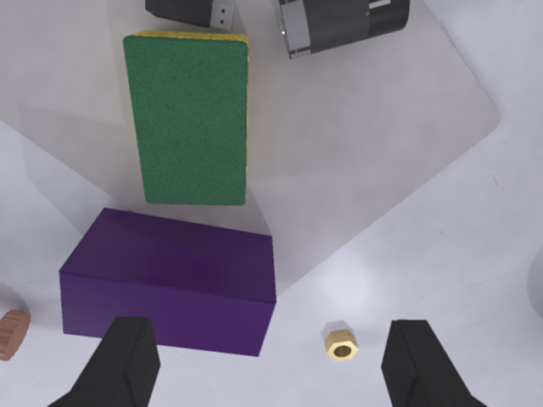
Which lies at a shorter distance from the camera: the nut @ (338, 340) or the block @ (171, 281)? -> the block
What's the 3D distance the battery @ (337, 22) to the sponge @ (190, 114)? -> 8.7 centimeters
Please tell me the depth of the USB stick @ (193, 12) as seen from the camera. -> 19.1 centimeters
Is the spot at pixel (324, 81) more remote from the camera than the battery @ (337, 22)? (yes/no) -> yes
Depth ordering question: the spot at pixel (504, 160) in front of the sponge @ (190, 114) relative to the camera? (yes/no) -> no
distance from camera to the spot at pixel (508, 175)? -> 26.2 centimeters
